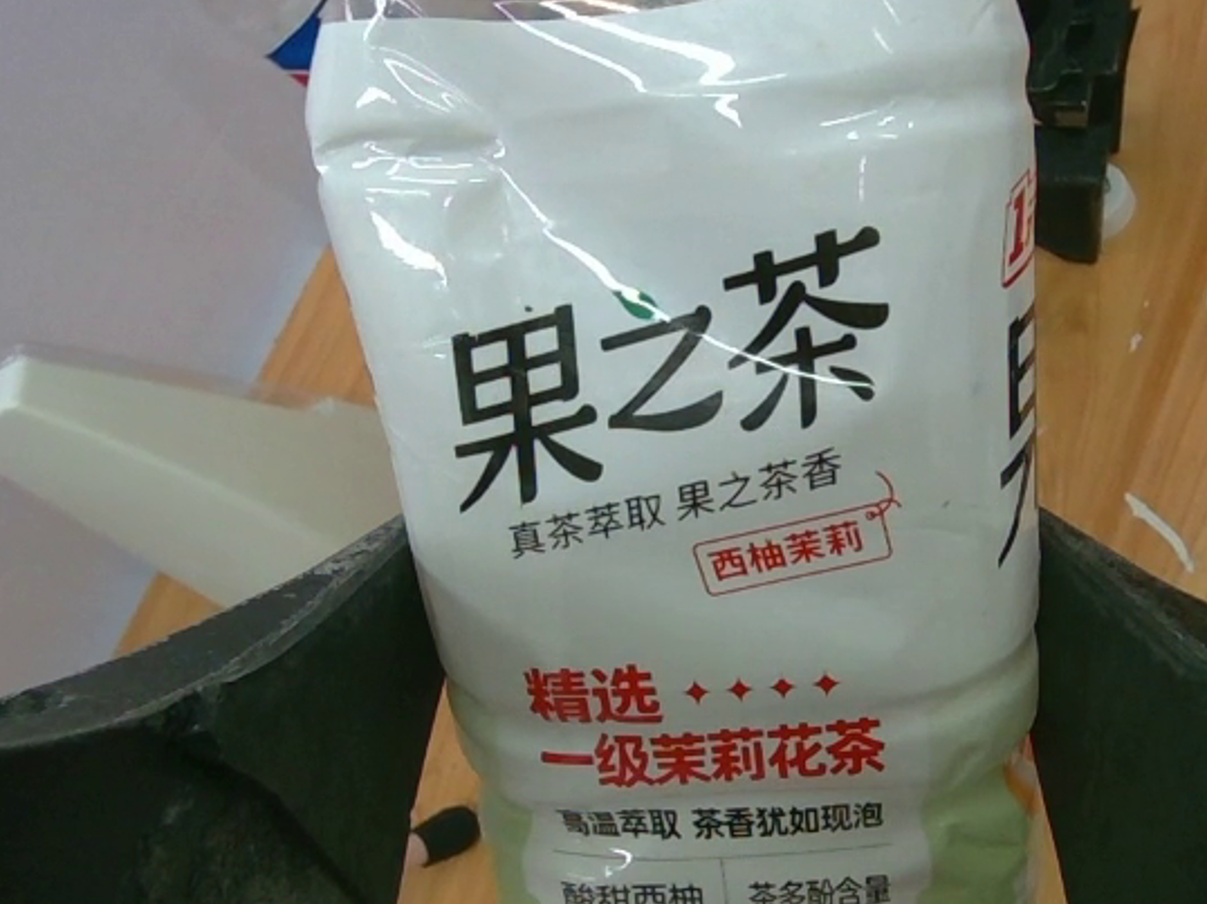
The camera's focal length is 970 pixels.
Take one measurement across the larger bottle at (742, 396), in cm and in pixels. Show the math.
True size ≈ 7.1 cm
Endpoints: (381, 400), (1031, 393)
Apparent size = √((1031 - 381)² + (400 - 393)²) = 650 px
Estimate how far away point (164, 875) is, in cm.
6.9
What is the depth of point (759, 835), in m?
0.114
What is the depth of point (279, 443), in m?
0.449
